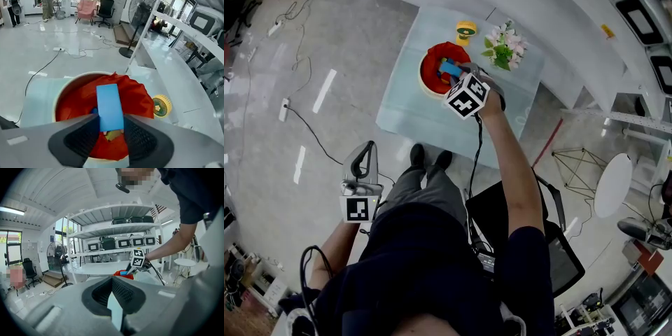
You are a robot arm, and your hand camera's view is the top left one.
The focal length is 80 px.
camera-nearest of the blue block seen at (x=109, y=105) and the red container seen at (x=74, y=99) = The blue block.
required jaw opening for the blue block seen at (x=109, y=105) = 33 millimeters.
